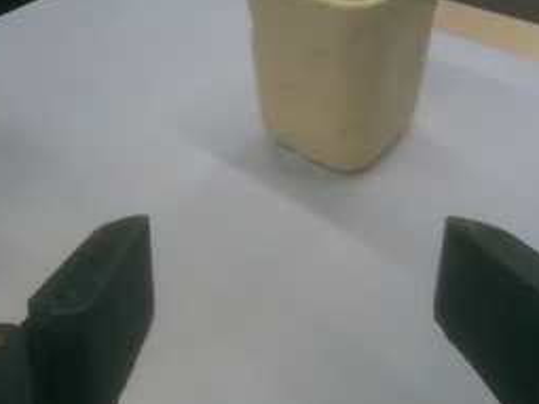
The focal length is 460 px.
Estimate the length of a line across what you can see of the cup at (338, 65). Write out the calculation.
Real size ≈ 9.7 cm
Opposite edges: (254, 65), (423, 65)
Size in the image = 423 - 254 = 169 px
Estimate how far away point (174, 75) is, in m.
0.388
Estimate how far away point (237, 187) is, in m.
0.295
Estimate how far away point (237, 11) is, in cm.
45.3
